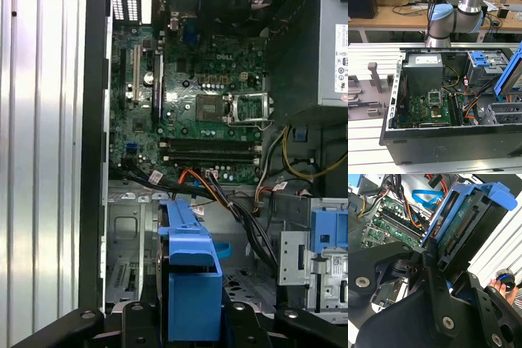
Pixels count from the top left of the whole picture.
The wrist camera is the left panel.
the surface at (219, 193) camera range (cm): 41
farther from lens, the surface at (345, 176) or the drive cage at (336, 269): surface at (345, 176)
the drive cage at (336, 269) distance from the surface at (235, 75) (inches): 12
